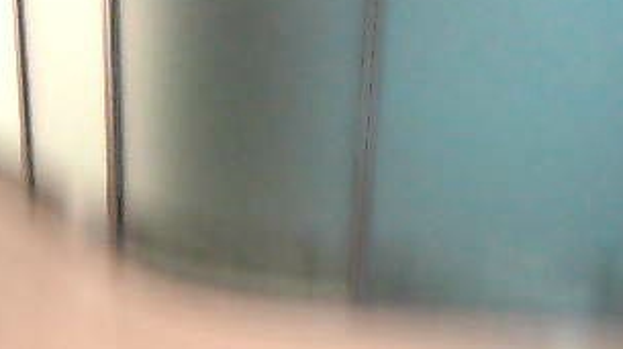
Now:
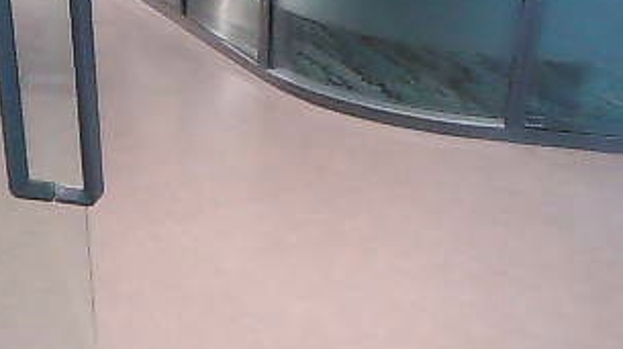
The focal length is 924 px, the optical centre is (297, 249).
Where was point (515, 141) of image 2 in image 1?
[360, 312]
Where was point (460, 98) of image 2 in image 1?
[305, 283]
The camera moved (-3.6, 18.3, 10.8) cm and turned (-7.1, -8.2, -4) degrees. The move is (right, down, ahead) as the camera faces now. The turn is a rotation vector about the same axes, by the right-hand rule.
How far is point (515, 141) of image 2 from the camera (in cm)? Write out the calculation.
Same point in image 1: (360, 312)
Lens distortion: small
With the camera's turn undone = (360, 312) rotated by (7.1, 8.2, 4) degrees = (494, 206)
Disparity in y = 206 − 141 = 65 px
Pixels from centre = 206 − 249 = -43 px
Depth = (focal length × move down − pixels from centre × move ahead) / disparity = (924 × 18.3 − (-43) × 10.8) / 65 = (16909.2 − (-464.4)) / 65 = 17373.6 / 65 = 267.3 cm
